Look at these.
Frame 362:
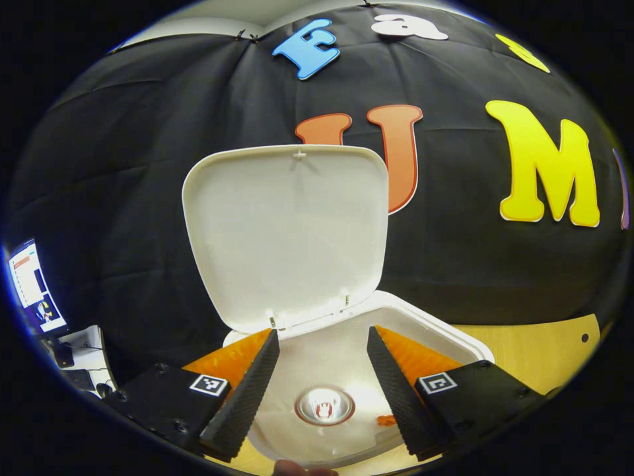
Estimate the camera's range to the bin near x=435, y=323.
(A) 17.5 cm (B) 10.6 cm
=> A
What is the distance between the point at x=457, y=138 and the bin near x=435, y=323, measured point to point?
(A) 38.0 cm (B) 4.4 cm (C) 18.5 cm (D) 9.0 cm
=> A
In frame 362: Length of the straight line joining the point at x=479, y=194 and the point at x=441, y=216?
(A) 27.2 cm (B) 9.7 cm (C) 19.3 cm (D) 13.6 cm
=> B
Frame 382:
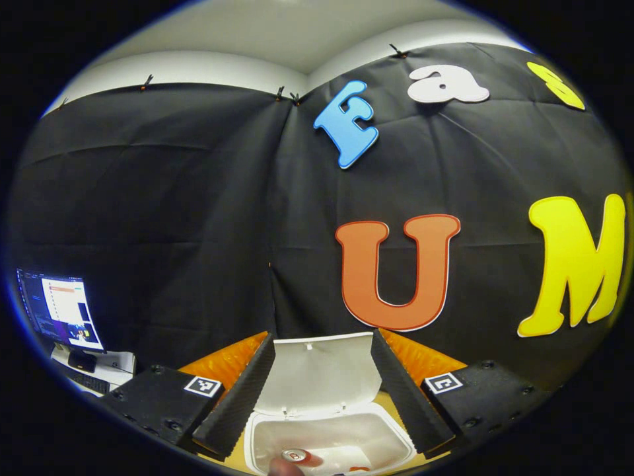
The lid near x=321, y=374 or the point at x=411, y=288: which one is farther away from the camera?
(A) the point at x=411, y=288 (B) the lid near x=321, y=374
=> A
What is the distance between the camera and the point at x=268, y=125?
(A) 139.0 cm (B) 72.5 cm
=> B
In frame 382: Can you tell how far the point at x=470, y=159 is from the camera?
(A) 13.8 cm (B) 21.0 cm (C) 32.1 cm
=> C
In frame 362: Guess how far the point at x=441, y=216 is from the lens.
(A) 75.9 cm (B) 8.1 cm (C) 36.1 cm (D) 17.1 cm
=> C
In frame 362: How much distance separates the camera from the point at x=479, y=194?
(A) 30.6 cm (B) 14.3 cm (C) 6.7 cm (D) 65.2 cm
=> A
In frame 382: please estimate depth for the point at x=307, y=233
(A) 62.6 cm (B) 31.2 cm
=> A
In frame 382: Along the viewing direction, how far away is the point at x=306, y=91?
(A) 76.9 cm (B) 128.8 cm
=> A
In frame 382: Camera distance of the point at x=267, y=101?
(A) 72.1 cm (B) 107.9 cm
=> A
